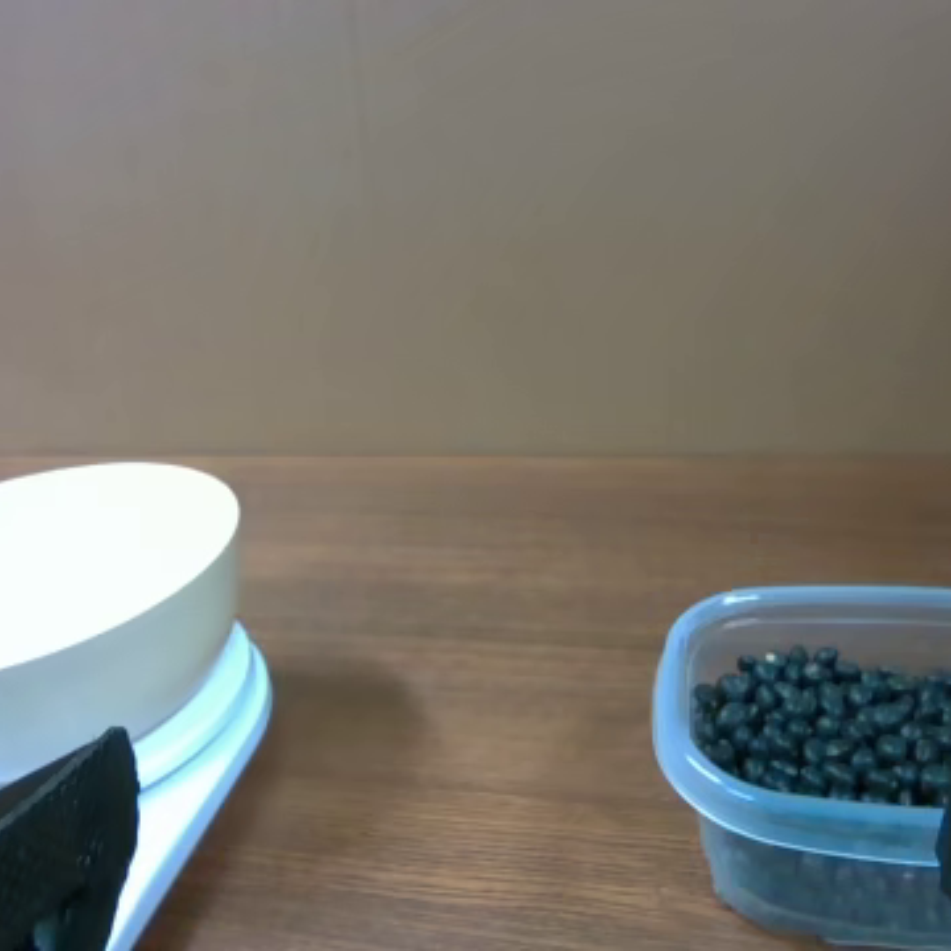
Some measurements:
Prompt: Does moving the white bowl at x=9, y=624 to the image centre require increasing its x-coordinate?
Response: Yes.

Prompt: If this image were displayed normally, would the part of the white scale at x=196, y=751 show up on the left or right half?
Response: Left.

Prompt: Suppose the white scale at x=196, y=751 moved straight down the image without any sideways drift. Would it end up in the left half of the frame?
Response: Yes.

